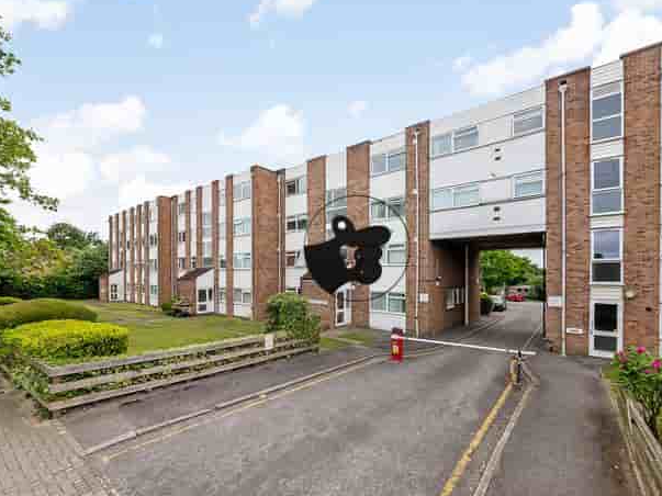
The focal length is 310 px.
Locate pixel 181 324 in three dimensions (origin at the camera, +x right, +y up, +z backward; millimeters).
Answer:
(-9404, -4848, -20496)

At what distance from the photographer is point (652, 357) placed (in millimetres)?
5006

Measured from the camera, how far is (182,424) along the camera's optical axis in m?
6.30

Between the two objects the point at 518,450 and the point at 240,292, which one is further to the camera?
the point at 240,292

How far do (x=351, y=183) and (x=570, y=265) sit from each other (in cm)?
1191

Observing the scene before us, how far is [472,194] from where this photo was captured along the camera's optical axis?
14295 millimetres

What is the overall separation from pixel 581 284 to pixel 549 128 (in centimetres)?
653

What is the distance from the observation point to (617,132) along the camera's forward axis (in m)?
10.8

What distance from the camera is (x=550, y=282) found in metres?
12.1

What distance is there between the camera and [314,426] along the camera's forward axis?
6.10 m

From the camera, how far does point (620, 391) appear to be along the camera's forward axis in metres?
6.27

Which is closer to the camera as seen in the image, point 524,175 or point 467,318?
point 524,175

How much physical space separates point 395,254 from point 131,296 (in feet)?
106

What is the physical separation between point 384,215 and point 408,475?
14.1 meters

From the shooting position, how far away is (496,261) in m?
35.2

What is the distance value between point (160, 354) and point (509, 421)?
8326mm

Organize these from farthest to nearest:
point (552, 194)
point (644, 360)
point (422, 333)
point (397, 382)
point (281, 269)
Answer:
1. point (281, 269)
2. point (422, 333)
3. point (552, 194)
4. point (397, 382)
5. point (644, 360)

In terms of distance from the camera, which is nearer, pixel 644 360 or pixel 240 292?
pixel 644 360

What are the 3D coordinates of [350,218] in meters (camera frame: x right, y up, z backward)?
(1.28, 1.81, -19.02)

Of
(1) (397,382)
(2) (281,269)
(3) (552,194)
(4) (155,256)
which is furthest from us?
(4) (155,256)

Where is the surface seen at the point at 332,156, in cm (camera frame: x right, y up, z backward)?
(15, 591, -1997)

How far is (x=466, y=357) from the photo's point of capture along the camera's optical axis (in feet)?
37.8

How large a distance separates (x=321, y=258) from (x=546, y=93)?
12.0m
